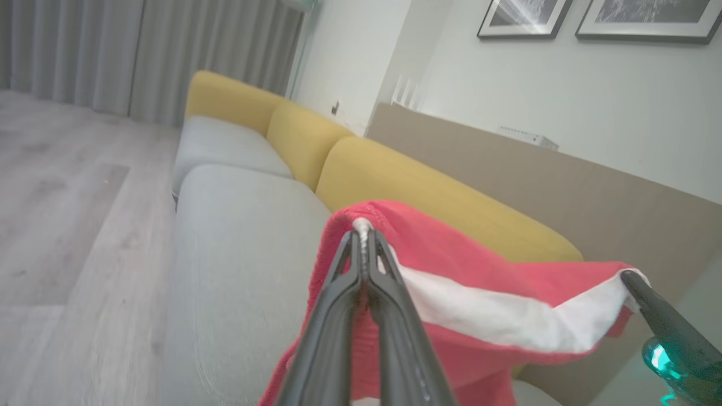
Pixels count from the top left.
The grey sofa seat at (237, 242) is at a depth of 0.72 m.
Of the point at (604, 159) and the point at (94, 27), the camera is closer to the point at (604, 159).
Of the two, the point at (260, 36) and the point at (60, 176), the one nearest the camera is the point at (60, 176).
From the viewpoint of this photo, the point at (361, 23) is 1.95 m away.
